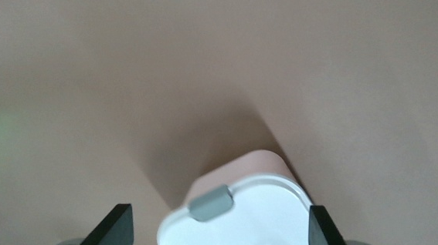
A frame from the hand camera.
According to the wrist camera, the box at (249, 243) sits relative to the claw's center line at 16 centimetres down.
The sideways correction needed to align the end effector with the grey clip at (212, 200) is 3 centimetres to the left.
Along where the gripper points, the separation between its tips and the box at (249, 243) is 26 centimetres.
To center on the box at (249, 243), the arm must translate right.
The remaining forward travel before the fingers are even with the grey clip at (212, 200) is 23 centimetres.
